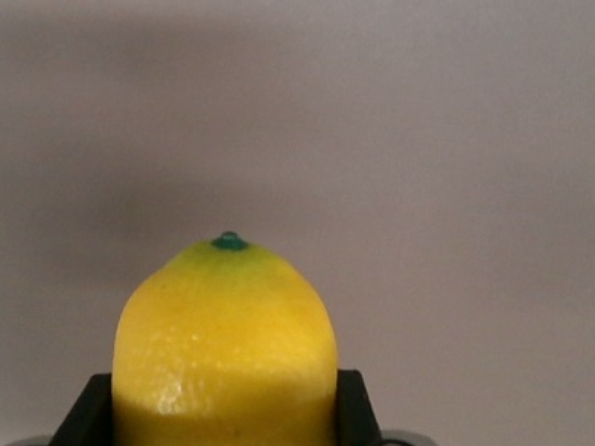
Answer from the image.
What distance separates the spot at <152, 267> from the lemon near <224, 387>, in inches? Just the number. 9.8
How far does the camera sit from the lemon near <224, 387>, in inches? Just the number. 5.1
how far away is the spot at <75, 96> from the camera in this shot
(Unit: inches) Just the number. 12.8
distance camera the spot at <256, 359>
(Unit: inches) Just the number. 5.2
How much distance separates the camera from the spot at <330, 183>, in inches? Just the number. 13.7
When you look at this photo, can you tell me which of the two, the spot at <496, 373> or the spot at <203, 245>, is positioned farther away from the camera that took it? spot at <496, 373>
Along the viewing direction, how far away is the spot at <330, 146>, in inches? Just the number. 13.4
